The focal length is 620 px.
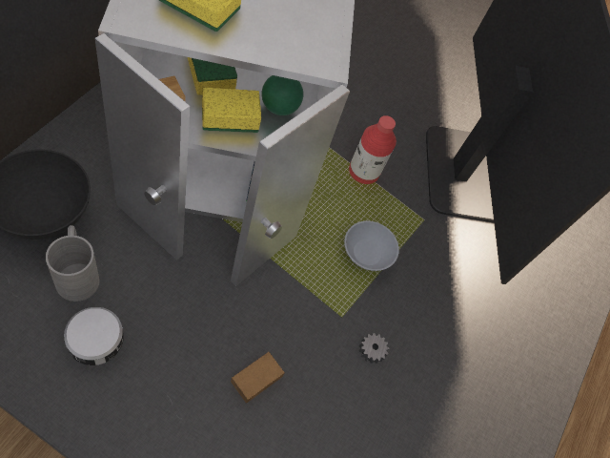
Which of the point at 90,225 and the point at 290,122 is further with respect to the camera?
the point at 90,225

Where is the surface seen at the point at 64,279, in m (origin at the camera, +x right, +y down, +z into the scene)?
(-0.360, 0.075, 0.921)

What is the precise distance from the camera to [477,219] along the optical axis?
4.040ft

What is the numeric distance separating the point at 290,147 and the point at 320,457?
1.591 ft

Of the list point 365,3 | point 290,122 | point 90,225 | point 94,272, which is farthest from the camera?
point 365,3

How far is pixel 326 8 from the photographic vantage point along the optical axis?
0.865m

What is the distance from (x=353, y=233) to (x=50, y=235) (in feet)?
1.696

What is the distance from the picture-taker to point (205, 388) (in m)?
0.964

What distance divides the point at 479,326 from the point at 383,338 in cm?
19.4

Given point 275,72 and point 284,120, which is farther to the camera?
point 284,120

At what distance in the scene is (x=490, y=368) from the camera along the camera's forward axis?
1.075 metres

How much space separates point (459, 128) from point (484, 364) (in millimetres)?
532

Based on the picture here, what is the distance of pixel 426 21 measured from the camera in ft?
4.933

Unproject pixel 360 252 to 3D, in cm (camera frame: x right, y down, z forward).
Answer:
(10.3, 4.3, 113.5)

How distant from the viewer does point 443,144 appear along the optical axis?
4.267 ft

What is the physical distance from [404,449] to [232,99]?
2.007ft

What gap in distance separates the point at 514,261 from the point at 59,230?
0.739 meters

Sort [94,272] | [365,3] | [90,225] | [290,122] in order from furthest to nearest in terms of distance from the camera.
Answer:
[365,3] → [90,225] → [94,272] → [290,122]

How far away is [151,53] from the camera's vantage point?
1013mm

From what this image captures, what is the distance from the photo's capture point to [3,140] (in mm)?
1223

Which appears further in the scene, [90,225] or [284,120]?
[90,225]

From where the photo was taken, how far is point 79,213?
1005mm

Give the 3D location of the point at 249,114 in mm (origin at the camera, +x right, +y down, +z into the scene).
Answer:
(-85, -174, 942)
